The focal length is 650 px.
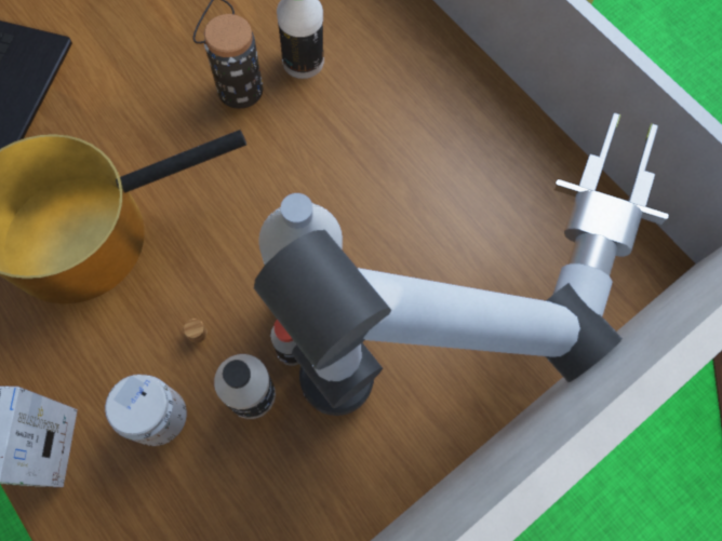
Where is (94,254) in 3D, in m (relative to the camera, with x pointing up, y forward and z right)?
(0.020, 0.804, -0.328)

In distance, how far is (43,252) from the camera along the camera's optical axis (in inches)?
36.03

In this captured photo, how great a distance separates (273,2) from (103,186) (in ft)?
1.380

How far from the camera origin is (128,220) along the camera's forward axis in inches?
33.63

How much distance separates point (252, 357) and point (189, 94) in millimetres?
473

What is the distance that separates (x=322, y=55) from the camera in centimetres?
102.1

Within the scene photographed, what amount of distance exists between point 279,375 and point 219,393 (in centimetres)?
12.9

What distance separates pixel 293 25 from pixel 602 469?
1206 millimetres

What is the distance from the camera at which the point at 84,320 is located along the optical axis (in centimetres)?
88.8

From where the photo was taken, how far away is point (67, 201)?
943 millimetres

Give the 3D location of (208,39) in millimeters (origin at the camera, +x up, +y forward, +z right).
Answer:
(316, 888, -209)

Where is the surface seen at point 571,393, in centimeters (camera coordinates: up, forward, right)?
(-11.8, 62.5, 20.1)

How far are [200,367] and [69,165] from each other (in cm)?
34.4

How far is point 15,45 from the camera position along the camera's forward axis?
1022 millimetres

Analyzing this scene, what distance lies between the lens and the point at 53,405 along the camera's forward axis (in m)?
0.776

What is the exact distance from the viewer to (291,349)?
0.798 m

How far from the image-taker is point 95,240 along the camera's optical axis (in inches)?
36.38
